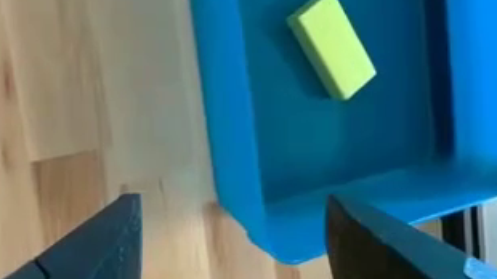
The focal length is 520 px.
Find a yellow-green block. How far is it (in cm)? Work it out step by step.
Pixel: (332, 44)
Endpoints: (308, 2), (358, 92)
Size in pixels = √((358 - 308)² + (92 - 2)²) = 103 px
Actual size ≈ 6.4 cm
Depth = focal length × actual size / size in pixels = 520 × 6.4 / 103 = 32.3 cm
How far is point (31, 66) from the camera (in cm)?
26.2
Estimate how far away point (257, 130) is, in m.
0.32
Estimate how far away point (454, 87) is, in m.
0.35
